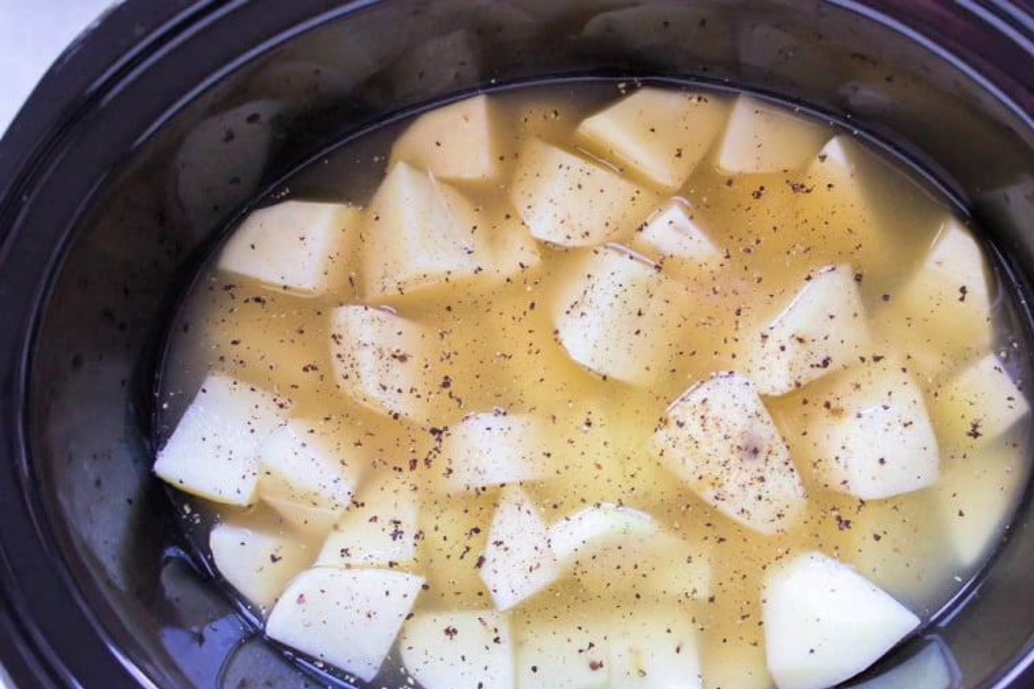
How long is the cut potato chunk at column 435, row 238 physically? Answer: About 49 mm.
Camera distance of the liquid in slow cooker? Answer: Around 504 mm.
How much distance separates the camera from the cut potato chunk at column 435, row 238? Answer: I'd say 503 mm.
